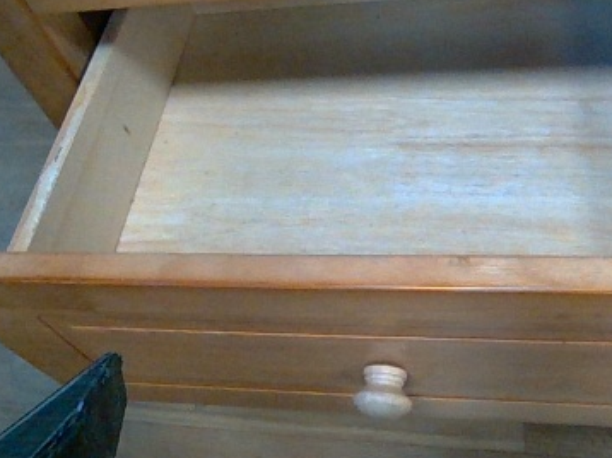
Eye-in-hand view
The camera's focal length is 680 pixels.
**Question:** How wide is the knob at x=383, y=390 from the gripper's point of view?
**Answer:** 0.019 m

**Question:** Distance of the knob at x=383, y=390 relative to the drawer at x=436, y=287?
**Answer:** 0.073 m

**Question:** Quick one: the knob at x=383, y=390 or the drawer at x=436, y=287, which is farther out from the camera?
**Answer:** the knob

